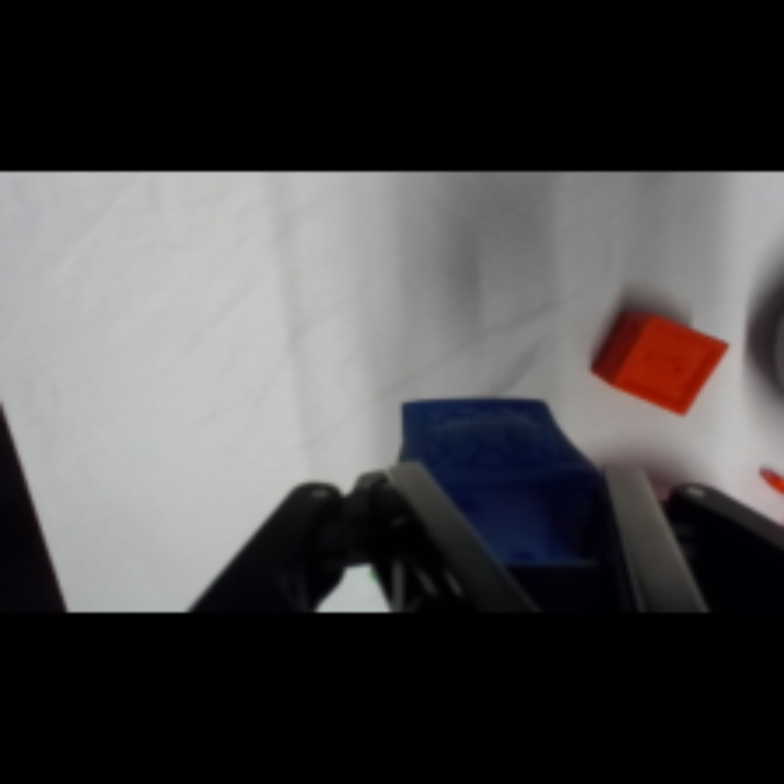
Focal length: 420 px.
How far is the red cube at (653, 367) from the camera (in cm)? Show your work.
Actual span ≈ 5.3 cm
Edge pixels: (640, 395), (676, 323)
Apparent span = √((676 − 640)² + (395 − 323)²) = 80 px
Distance = focal length × actual span ÷ apparent span = 420 × 5.3 ÷ 80 = 27.8 cm
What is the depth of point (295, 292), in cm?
36.5
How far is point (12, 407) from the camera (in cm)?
43.1
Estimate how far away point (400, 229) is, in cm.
34.3
